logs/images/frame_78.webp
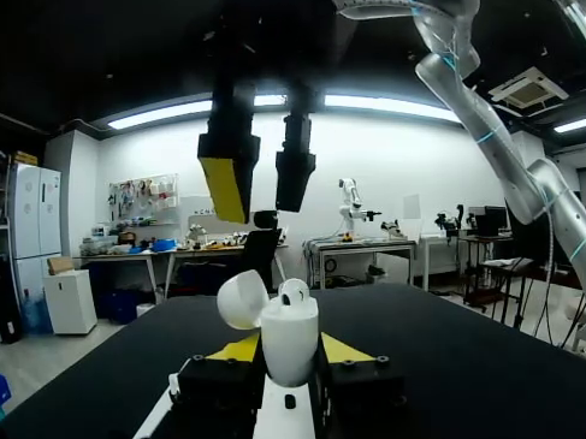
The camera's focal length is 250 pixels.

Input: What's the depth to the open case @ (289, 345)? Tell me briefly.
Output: About 9 centimetres.
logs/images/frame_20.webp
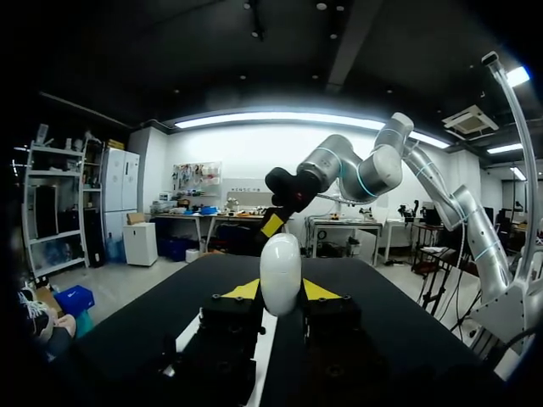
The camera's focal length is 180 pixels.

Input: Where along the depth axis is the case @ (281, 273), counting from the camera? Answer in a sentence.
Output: I'd say 9 centimetres.
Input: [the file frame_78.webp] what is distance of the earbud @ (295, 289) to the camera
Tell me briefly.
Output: About 11 centimetres.
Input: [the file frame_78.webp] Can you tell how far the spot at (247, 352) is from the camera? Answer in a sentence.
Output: I'd estimate 9 centimetres.
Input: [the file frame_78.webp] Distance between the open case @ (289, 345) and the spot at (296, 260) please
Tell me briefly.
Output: Best guess: 300 centimetres.
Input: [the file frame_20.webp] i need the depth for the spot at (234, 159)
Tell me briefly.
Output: About 318 centimetres.
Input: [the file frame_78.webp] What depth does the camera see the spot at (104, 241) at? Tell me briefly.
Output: Looks like 263 centimetres.
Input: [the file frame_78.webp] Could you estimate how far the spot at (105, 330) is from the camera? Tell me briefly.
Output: Looks like 186 centimetres.
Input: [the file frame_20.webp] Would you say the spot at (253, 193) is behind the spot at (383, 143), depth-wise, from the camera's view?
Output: yes
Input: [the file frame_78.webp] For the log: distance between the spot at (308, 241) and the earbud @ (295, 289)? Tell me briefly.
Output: Close to 285 centimetres.
